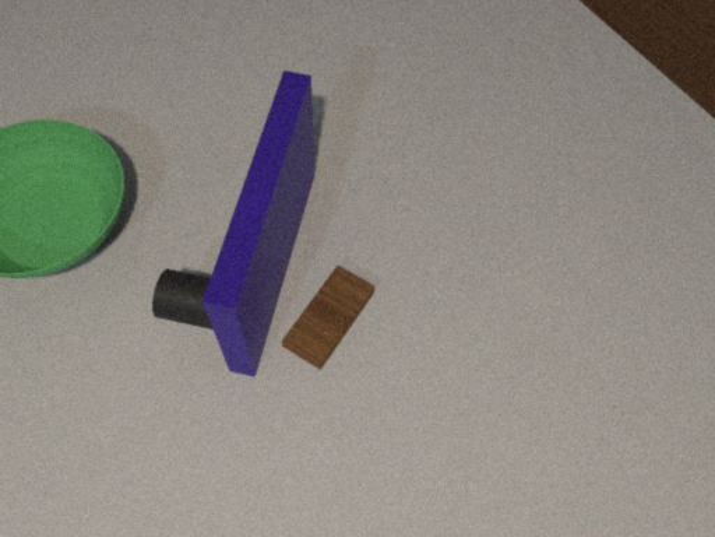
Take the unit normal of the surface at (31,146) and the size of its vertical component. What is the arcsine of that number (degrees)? 31
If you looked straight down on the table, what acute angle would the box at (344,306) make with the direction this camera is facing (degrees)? 29
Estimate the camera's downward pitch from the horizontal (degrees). 62
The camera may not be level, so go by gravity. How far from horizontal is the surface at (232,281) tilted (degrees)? 0
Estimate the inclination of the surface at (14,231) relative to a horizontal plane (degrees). 0
